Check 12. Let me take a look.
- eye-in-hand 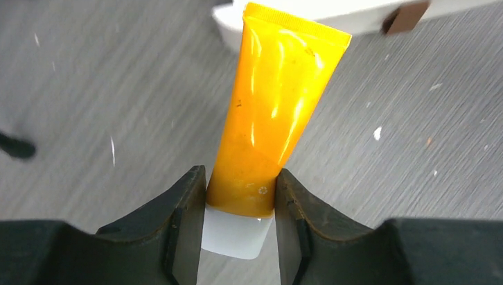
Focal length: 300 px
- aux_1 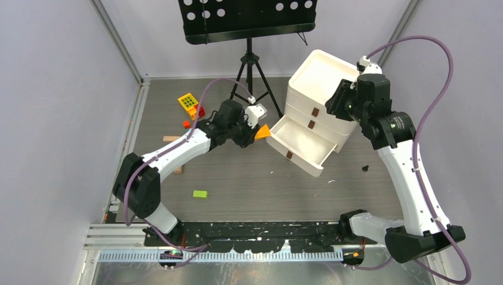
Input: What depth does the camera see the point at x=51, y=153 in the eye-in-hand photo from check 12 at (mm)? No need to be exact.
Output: 271
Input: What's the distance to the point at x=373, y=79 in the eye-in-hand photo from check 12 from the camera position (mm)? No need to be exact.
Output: 266
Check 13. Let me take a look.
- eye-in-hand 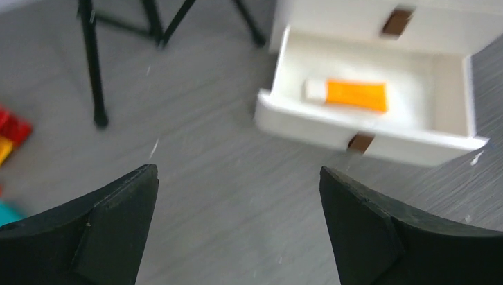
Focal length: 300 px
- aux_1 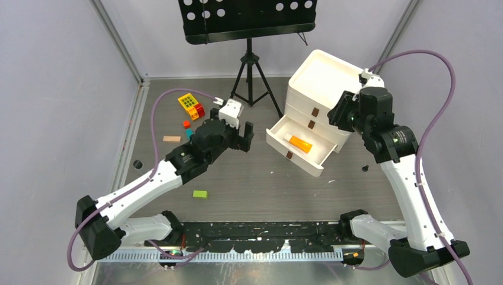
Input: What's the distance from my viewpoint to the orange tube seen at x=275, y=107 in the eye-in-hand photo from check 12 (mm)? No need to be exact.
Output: 121
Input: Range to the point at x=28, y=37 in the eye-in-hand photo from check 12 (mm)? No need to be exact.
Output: 263
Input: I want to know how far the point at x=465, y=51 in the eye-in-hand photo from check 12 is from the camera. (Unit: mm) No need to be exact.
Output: 264
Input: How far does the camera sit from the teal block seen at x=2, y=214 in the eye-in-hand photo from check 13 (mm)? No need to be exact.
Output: 332
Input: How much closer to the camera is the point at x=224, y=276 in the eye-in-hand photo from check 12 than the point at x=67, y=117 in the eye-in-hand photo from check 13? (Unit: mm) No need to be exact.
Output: 124
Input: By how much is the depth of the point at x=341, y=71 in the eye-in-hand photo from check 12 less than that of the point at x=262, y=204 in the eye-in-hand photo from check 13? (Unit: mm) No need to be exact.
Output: 117
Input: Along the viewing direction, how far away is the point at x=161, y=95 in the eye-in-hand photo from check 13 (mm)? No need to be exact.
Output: 424
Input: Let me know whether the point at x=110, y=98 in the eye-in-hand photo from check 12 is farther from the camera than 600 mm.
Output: no
